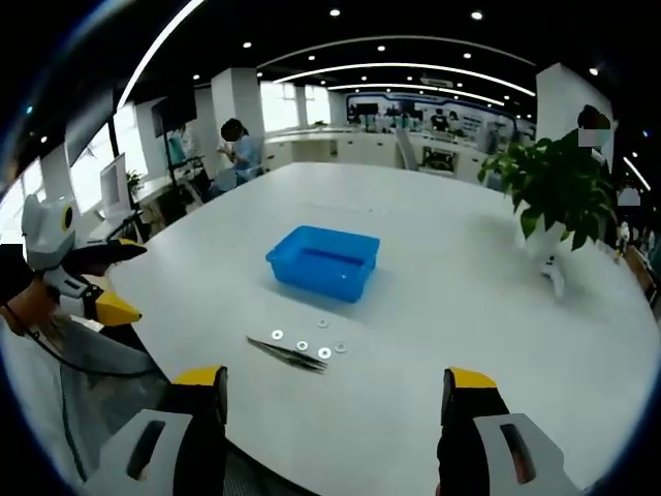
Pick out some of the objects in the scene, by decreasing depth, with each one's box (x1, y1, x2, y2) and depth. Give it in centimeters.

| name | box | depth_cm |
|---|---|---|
| computer monitor | [356, 103, 379, 116] | 450.2 |
| blue plastic bin | [266, 226, 380, 303] | 40.4 |
| metal tweezers | [247, 337, 327, 373] | 26.3 |

